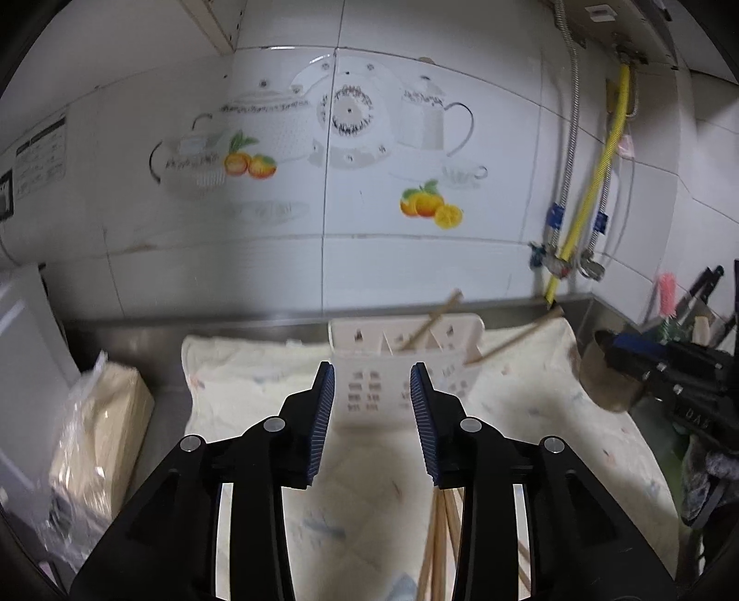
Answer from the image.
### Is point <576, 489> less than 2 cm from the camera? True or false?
False.

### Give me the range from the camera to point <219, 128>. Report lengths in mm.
Approx. 254 mm.

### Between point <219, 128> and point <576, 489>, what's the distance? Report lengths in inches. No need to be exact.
Approx. 16 in.

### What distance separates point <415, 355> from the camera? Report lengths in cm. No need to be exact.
Approx. 29 cm.

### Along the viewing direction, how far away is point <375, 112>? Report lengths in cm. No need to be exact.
Approx. 29 cm.

